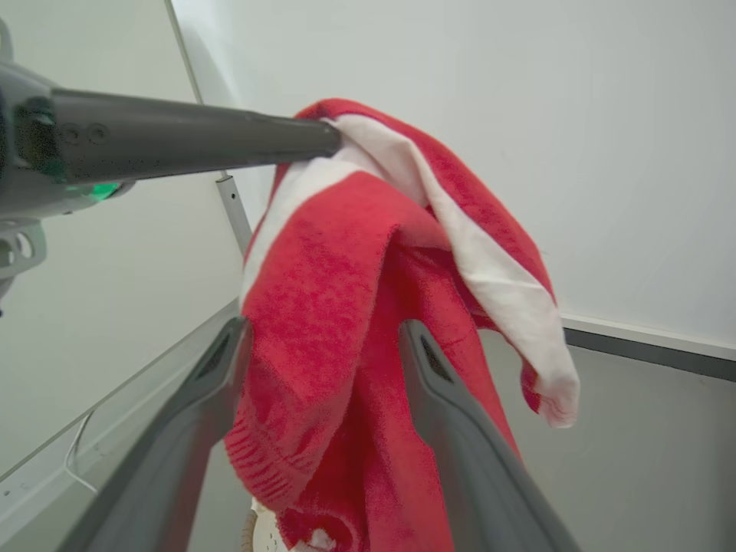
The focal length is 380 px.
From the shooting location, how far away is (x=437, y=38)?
64.0 cm

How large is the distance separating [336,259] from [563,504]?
0.578m

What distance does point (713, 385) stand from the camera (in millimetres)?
616

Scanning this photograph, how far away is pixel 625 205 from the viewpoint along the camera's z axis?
61.1cm

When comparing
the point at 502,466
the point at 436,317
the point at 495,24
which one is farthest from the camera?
the point at 495,24

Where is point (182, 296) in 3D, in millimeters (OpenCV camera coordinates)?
(-418, 44, 800)

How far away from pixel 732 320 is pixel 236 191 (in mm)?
964

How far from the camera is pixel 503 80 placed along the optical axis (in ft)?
2.035

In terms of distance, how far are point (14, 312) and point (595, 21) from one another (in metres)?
0.968

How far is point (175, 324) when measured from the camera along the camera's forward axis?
79.3 centimetres

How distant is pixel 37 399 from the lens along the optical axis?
593 millimetres

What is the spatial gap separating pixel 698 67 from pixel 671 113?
0.185ft

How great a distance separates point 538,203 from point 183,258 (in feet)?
2.337

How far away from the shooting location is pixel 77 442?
65.3 centimetres

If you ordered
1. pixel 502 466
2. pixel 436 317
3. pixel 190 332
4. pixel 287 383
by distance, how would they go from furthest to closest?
pixel 190 332
pixel 436 317
pixel 287 383
pixel 502 466

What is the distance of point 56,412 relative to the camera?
61.7 centimetres

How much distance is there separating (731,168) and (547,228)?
242mm

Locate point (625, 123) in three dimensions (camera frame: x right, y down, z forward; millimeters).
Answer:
(356, -211, 562)

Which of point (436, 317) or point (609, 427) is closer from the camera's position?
point (436, 317)

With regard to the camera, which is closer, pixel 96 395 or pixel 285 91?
pixel 96 395

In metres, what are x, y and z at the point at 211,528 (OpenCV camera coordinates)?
(-0.253, 0.409, 0.548)

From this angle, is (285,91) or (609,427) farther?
(285,91)

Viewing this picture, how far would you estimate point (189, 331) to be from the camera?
2.695 ft
